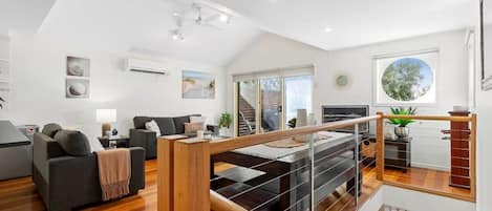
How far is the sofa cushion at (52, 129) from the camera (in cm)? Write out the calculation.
Endpoints: (41, 132), (62, 127)
Physical size ≈ 26.7 cm
Size in the image = √((62 - 41)² + (132 - 127)²) = 22 px
Focal length ≈ 250 px
Distance from the camera = focal length · physical size / size in the image = 250 · 26.7 / 22 = 303.4 cm
